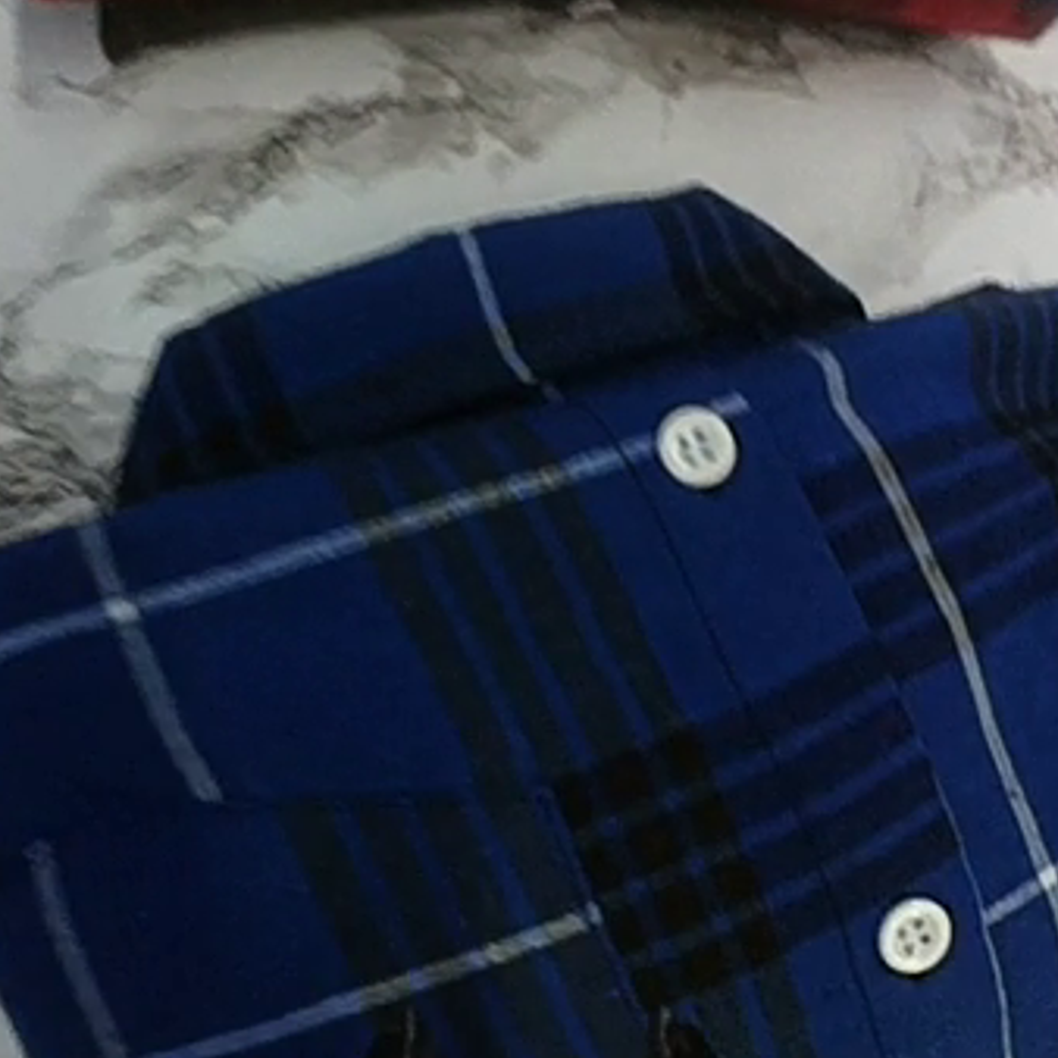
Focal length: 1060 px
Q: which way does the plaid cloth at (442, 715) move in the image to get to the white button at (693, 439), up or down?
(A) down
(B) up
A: B
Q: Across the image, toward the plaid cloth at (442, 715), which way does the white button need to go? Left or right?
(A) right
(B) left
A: B
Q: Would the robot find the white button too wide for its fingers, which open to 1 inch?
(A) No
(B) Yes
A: A
